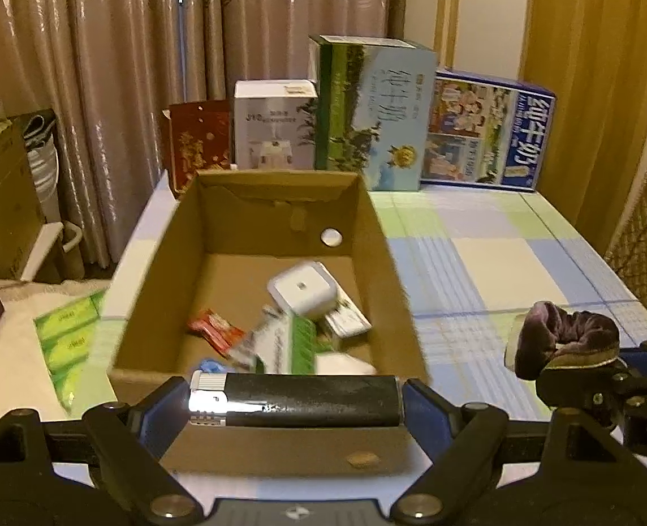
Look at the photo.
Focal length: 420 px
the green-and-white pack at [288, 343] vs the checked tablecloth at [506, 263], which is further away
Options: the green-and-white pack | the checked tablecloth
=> the checked tablecloth
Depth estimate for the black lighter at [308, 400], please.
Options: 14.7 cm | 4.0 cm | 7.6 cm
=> 14.7 cm
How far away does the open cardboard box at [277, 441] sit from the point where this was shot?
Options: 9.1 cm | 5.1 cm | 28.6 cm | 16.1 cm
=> 28.6 cm
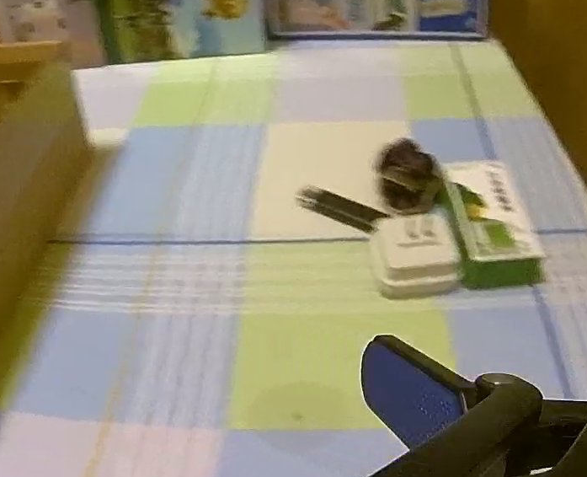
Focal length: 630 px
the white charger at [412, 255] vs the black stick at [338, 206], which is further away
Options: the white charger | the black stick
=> the black stick
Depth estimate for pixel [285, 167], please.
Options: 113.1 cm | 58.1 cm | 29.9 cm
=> 58.1 cm
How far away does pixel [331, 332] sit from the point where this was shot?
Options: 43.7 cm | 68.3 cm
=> 43.7 cm
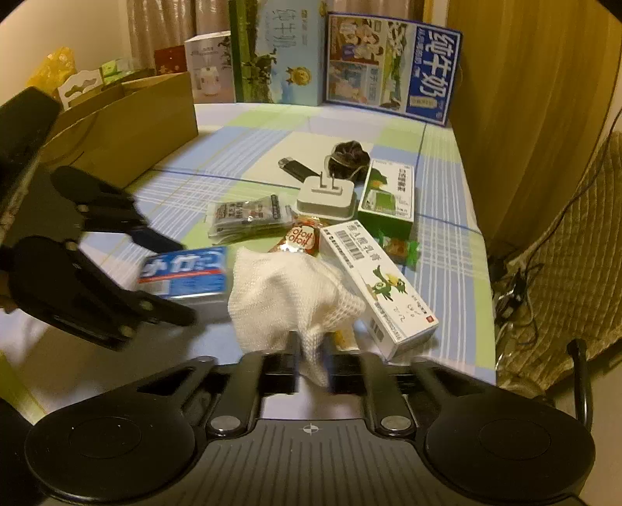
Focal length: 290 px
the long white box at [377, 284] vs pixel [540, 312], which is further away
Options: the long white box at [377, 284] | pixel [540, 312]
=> pixel [540, 312]
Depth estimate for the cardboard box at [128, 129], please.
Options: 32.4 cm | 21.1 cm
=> 32.4 cm
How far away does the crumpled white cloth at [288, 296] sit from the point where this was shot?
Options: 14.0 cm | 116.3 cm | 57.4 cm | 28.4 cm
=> 14.0 cm
